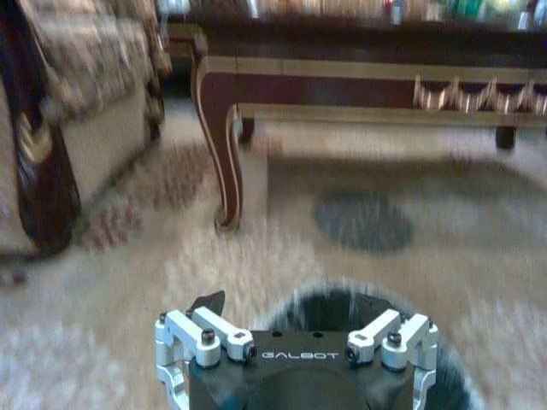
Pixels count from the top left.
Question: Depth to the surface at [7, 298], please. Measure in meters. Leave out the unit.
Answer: 0.696

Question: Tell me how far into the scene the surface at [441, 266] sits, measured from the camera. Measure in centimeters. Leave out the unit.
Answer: 84.2

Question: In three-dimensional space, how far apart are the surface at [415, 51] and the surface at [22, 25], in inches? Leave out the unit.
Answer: 38.0

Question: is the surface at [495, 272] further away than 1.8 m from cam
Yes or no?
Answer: no

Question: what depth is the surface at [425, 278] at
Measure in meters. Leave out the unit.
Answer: 0.797

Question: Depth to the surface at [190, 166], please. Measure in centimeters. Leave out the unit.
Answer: 129.3

